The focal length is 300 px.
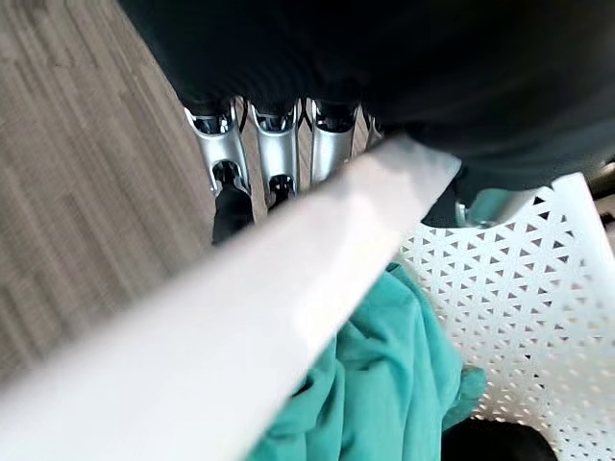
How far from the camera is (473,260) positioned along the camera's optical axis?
0.20 m

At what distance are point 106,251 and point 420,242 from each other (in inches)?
23.94

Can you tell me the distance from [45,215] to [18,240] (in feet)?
0.20

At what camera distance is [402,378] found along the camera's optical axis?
156 mm

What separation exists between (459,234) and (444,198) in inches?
5.16

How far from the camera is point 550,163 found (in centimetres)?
6.2

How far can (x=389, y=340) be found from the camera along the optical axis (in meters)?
0.16

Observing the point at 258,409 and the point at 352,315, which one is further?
the point at 352,315

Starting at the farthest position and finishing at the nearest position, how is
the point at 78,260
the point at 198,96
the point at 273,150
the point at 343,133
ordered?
1. the point at 78,260
2. the point at 273,150
3. the point at 343,133
4. the point at 198,96

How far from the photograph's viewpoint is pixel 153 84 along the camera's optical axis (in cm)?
77.3

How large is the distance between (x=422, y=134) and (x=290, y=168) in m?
0.07

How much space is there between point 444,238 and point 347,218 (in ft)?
0.55

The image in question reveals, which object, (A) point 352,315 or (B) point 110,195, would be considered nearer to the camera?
(A) point 352,315

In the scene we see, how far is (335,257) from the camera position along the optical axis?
0.06 meters

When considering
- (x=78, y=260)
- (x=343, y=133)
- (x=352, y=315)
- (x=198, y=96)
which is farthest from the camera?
(x=78, y=260)

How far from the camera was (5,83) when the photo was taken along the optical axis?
1.814ft

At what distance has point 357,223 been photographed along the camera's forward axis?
0.211 feet

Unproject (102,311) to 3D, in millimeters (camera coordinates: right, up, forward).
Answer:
(-391, -118, 558)

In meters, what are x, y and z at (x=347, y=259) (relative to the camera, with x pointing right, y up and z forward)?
(0.007, -0.003, 0.063)

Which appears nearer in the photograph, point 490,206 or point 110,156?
point 490,206

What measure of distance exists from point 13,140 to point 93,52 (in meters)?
0.30

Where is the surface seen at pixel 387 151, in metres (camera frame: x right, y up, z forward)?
(0.017, 0.022, 0.069)

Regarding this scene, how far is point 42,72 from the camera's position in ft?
1.98
